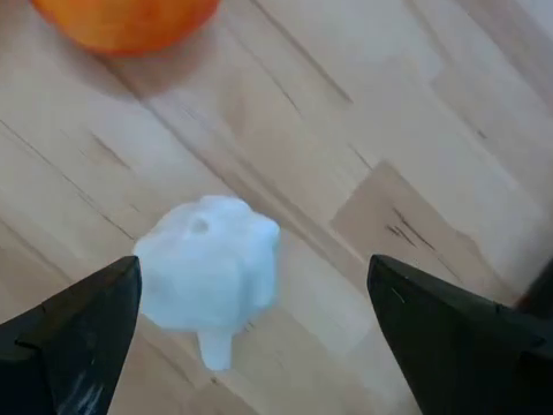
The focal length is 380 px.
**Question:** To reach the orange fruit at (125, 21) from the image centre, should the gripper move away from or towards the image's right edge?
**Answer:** Away from.

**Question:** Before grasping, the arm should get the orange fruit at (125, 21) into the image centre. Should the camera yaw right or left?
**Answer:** Left.

